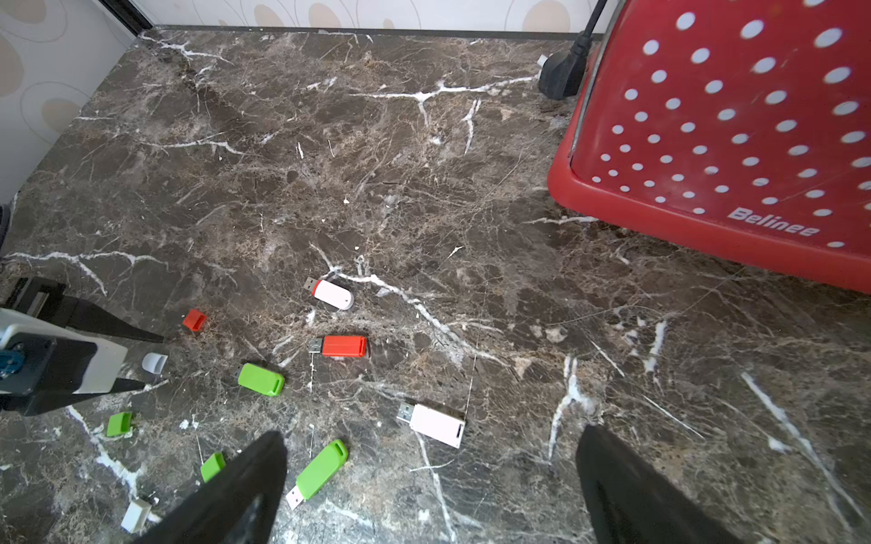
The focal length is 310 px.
Of the small white cap and the white round drive seen at (334, 293), the one with less distance to the fingertips is the white round drive.
The off-center distance of the uncapped red drive seen at (343, 345) from the gripper centerline is 8 cm to the left.
The camera is separated from the white flat drive seen at (436, 425) by 23 cm.
To be level with the uncapped red drive seen at (343, 345), the gripper must still advance 15 cm.
